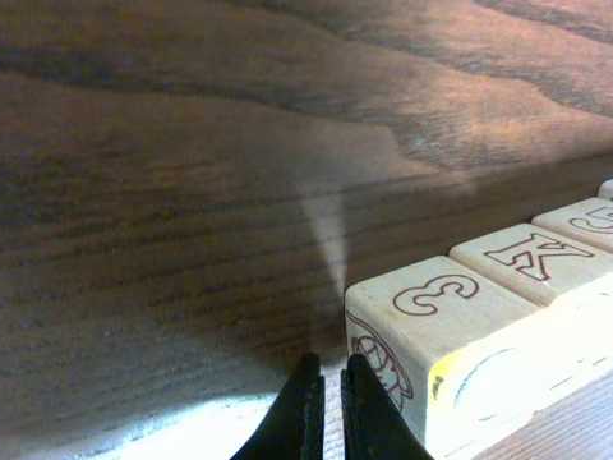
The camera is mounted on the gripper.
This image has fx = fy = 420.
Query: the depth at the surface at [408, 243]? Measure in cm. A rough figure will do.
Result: approximately 10 cm
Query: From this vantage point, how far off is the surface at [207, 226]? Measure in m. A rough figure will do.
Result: approximately 0.08 m
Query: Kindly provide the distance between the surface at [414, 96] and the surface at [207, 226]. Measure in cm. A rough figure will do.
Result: approximately 5 cm
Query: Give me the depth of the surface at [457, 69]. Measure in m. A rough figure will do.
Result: approximately 0.09 m
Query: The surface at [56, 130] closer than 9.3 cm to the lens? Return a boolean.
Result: true
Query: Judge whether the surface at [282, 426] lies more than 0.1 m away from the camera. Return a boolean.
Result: false
